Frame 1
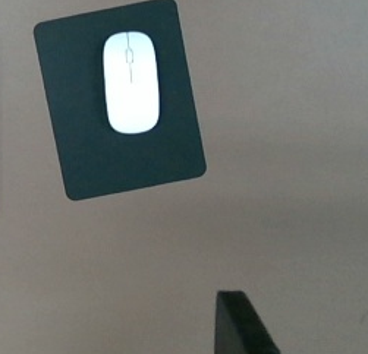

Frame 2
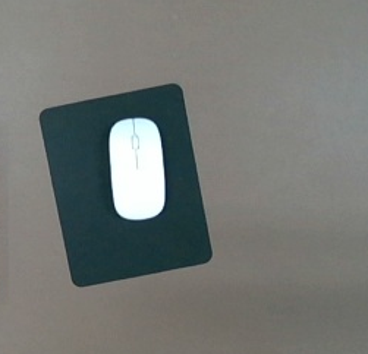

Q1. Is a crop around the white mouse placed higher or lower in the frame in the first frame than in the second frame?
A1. Higher.

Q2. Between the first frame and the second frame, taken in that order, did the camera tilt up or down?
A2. Up.

